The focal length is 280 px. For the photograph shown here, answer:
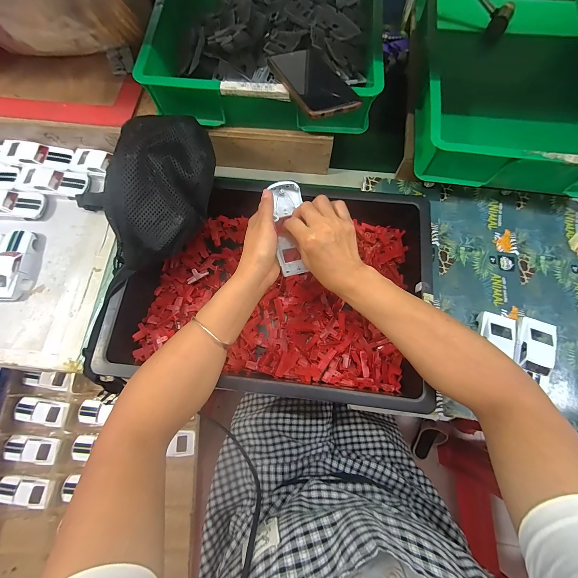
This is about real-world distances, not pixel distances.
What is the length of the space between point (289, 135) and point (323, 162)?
83mm

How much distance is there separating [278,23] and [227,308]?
53.2 cm

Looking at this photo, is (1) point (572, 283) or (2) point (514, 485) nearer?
(2) point (514, 485)

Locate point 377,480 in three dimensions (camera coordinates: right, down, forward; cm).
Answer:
(14.4, 31.4, 45.3)

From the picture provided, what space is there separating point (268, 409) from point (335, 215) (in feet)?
1.156

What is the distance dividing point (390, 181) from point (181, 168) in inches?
14.68

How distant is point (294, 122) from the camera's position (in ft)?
1.482

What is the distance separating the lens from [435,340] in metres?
0.316

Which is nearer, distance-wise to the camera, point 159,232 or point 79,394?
point 159,232

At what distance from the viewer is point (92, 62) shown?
0.509 meters

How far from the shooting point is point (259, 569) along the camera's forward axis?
0.227 metres

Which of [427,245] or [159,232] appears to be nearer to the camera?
[159,232]

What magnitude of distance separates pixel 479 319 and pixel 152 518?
499mm

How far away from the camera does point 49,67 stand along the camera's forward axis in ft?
1.675

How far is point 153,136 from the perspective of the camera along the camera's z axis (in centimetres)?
35.2

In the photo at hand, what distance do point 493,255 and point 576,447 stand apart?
33.8 cm

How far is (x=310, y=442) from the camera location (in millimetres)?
499

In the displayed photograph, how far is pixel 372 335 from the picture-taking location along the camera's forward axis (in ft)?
1.435

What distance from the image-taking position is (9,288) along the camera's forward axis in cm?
47.0

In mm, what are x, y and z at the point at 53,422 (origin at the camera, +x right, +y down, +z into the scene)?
(-537, 305, 631)

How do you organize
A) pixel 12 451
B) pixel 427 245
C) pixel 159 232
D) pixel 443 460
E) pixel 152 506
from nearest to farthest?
1. pixel 152 506
2. pixel 159 232
3. pixel 427 245
4. pixel 12 451
5. pixel 443 460

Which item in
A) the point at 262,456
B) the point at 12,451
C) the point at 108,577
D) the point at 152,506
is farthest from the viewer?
the point at 12,451

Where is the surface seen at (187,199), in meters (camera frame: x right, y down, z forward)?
(-0.138, -0.122, 0.378)
